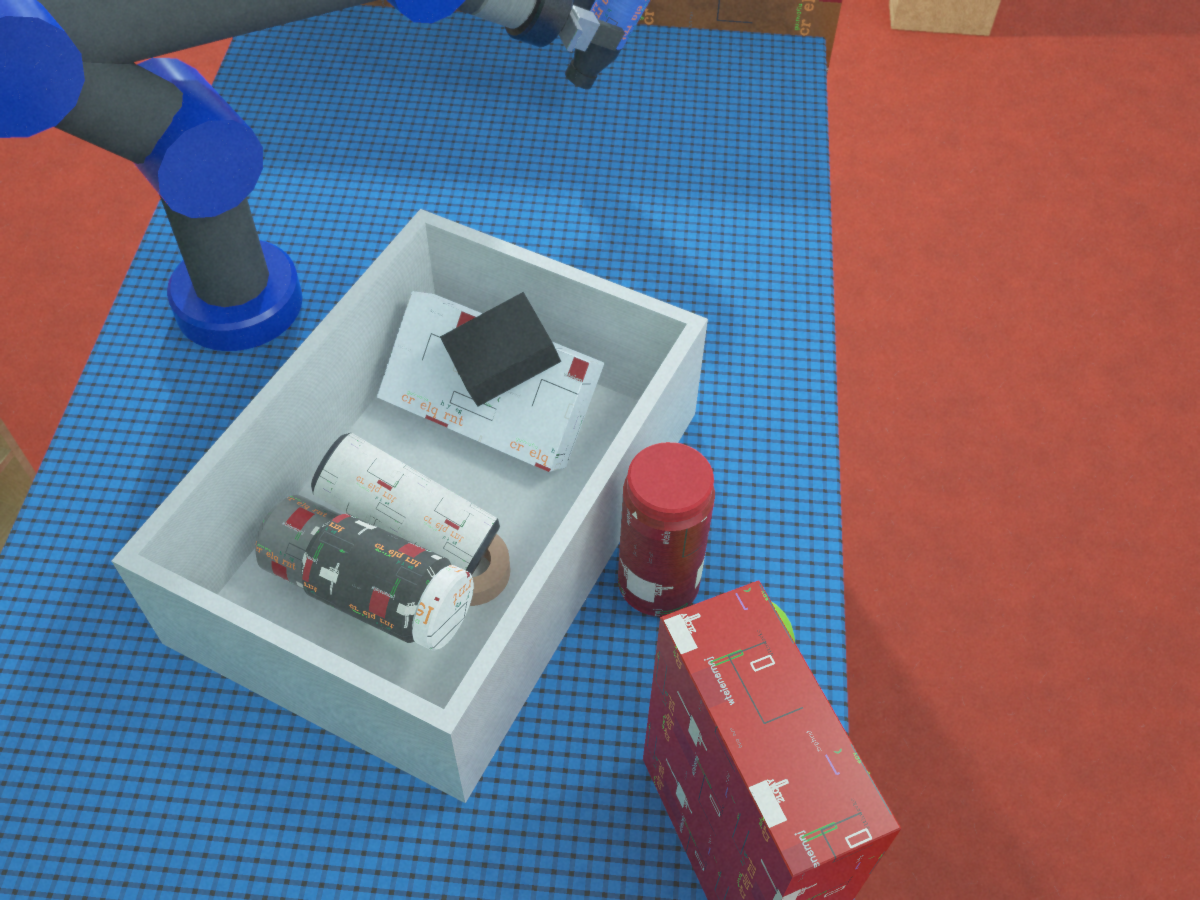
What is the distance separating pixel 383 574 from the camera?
778 mm

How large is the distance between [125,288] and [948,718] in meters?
1.235

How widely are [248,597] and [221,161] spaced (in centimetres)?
33.1

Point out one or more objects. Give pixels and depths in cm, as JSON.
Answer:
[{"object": "box", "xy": [500, 349], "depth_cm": 91.0}]

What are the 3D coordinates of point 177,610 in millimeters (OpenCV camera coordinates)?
(-283, 107, 796)

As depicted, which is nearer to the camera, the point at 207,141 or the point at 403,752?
the point at 403,752

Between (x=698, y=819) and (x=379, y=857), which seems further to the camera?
(x=379, y=857)

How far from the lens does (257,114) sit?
4.053 ft

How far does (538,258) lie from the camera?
952mm

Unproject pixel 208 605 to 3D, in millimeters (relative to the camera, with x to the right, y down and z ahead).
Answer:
(-252, 100, 765)

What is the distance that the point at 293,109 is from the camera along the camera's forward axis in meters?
1.241

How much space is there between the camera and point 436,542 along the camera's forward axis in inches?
33.58

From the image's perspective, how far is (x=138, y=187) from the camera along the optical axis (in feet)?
7.606

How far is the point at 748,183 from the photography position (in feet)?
3.892

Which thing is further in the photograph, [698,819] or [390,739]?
[390,739]

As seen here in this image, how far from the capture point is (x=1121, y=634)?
5.853 ft

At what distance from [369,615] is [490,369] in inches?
8.62

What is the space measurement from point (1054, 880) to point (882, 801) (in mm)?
1138
